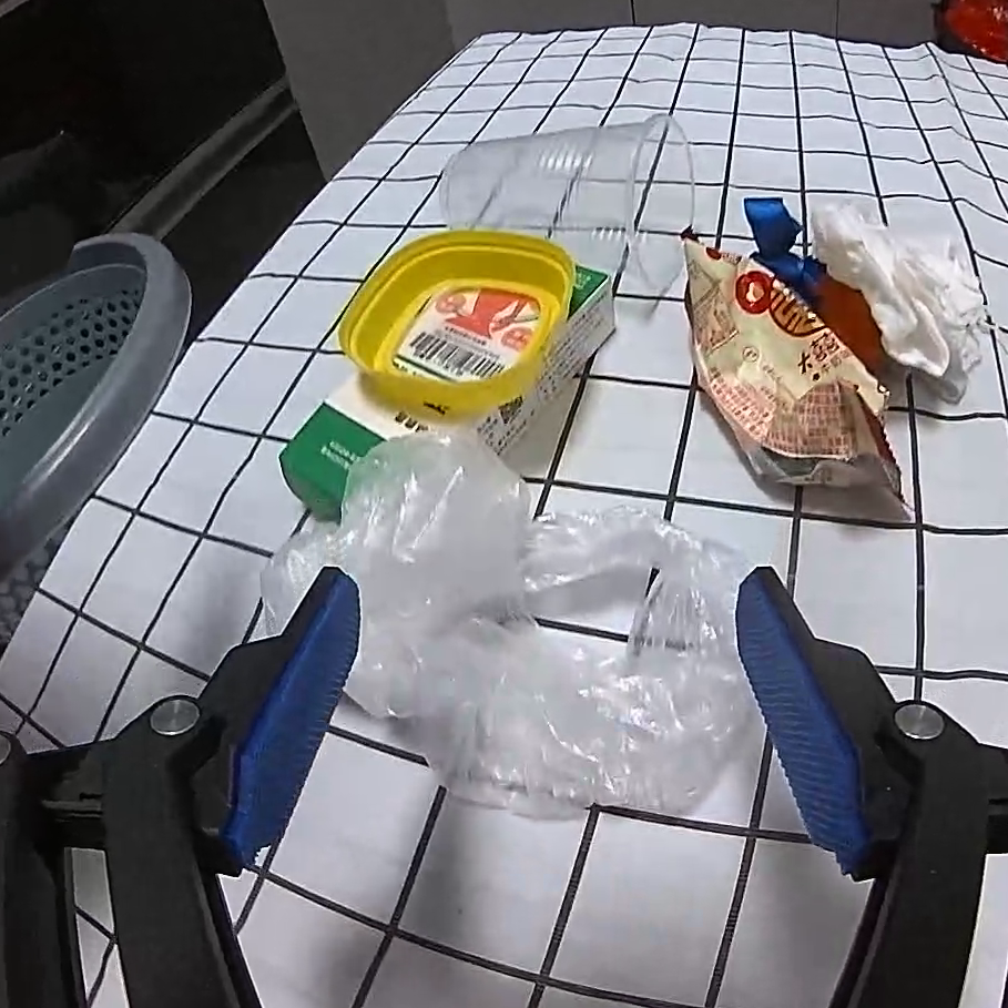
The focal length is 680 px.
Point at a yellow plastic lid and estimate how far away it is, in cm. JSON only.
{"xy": [447, 331], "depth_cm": 23.0}
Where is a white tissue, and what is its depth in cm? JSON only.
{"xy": [922, 289], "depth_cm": 19.3}
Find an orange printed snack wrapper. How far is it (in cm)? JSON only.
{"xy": [798, 400], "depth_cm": 19.3}
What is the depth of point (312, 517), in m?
0.219
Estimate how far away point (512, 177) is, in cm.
34.6
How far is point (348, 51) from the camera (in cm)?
85.2
